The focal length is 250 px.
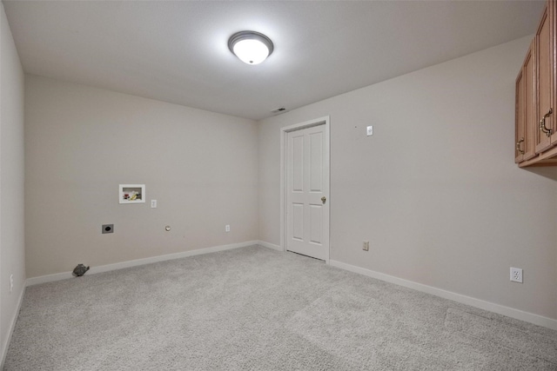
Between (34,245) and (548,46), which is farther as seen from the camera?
(34,245)

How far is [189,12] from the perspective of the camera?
1839 millimetres

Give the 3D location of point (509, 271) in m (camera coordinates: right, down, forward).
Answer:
(2.00, 0.75, 2.20)

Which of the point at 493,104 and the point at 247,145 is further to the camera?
the point at 247,145

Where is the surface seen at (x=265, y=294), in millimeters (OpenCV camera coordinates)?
(-130, 1121, 2619)

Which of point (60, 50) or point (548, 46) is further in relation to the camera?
point (60, 50)

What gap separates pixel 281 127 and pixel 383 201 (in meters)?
2.18

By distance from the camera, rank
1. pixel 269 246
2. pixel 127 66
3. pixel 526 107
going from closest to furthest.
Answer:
pixel 526 107 → pixel 127 66 → pixel 269 246

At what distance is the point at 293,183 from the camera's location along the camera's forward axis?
14.1 ft

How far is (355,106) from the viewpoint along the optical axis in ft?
10.9

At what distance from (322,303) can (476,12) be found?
8.66 ft

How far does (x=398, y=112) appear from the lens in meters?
2.93

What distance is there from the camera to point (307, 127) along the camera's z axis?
406 centimetres

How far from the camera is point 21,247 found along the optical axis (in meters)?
2.56

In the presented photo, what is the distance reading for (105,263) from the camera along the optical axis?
3.33 metres

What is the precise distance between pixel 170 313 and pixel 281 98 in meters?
2.94

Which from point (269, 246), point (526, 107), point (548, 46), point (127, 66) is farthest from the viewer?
point (269, 246)

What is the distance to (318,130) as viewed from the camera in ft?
12.8

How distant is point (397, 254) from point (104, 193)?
12.2 feet

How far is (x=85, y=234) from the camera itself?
10.5 ft

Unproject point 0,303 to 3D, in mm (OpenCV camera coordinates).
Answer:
(-1774, 755, 1622)

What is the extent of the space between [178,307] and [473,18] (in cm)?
337

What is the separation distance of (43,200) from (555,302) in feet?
16.5
